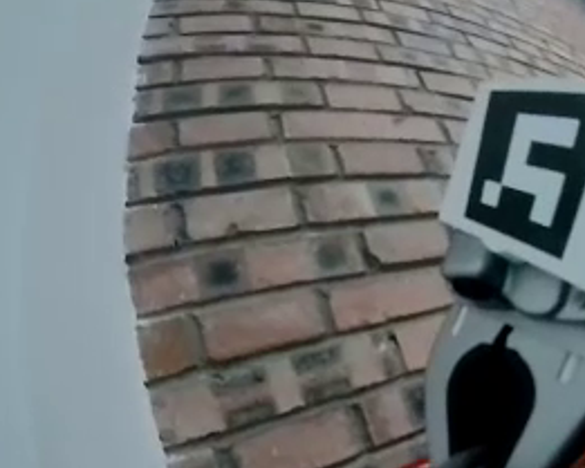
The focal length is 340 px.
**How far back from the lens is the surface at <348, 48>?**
I'd estimate 0.553 meters.

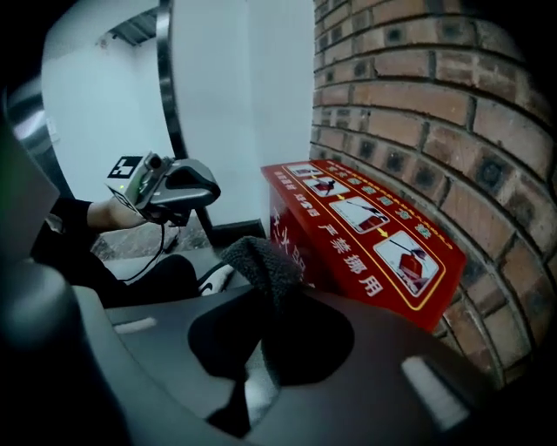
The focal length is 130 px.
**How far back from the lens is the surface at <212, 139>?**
I'd estimate 0.480 meters.

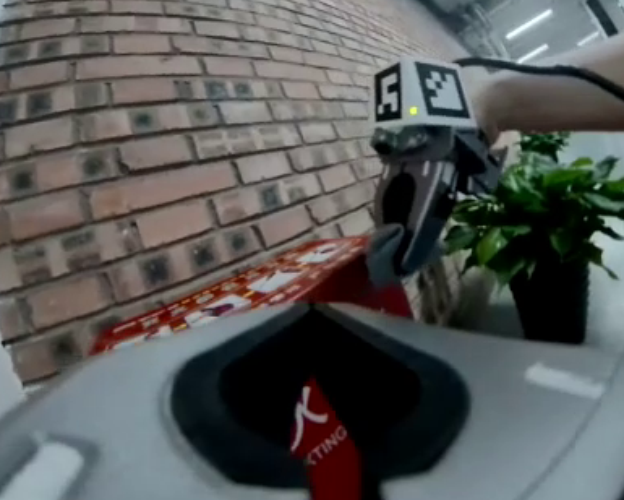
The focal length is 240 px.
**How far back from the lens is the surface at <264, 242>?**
I'd estimate 0.433 meters.

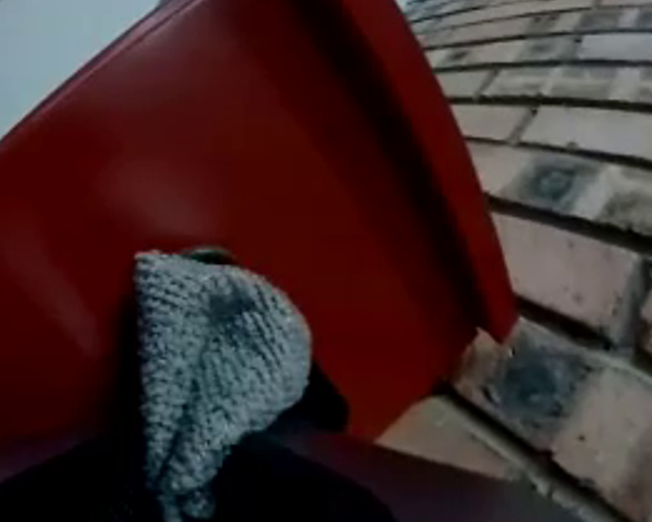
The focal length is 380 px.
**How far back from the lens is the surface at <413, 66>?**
I'd estimate 0.097 meters.

